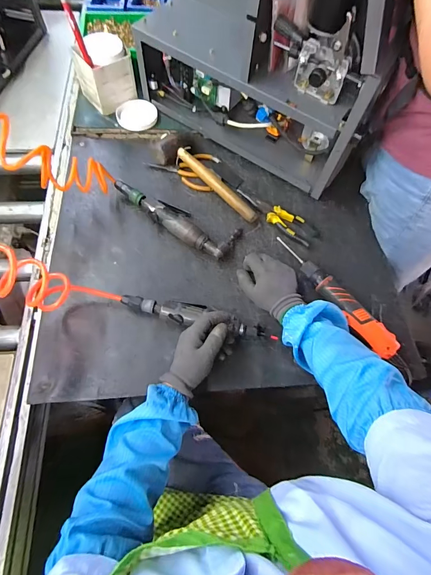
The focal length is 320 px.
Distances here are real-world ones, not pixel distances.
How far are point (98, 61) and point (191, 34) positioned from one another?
22.6cm

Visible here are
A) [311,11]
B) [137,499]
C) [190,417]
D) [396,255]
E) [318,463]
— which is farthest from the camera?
[318,463]

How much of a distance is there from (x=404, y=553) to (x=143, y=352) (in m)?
0.451

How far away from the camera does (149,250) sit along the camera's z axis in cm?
66.1

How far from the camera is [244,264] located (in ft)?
2.064

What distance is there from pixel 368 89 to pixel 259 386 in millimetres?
511

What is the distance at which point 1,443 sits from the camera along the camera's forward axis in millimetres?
517

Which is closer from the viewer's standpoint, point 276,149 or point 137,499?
point 137,499

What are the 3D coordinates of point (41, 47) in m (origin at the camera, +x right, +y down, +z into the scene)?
(-0.520, -0.716, 0.941)

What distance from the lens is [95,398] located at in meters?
0.540

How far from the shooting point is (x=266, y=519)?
30.4 cm

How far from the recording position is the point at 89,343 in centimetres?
56.9

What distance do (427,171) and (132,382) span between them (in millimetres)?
608

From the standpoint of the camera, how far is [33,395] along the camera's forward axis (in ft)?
1.756

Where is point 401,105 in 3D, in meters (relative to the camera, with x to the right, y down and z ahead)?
(0.288, -0.281, 0.487)

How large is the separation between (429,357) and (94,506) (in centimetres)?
119.7

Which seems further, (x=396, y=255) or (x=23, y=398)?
(x=396, y=255)

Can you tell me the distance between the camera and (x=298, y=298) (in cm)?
58.5

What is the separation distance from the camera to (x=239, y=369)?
56.6 cm

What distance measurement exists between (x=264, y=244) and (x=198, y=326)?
0.870 feet

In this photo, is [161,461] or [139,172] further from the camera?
[139,172]

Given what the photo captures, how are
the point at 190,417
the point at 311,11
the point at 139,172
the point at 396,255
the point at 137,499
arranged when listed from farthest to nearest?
the point at 139,172 → the point at 396,255 → the point at 311,11 → the point at 190,417 → the point at 137,499

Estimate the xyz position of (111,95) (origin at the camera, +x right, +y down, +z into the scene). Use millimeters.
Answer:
(-253, -468, 768)
